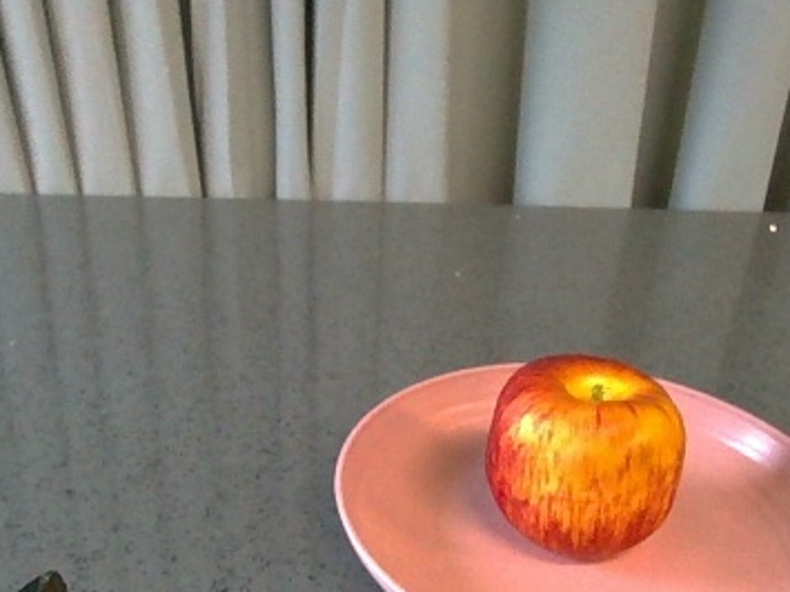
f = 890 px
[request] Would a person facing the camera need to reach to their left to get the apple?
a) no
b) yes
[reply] b
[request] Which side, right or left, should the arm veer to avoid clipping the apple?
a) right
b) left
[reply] b
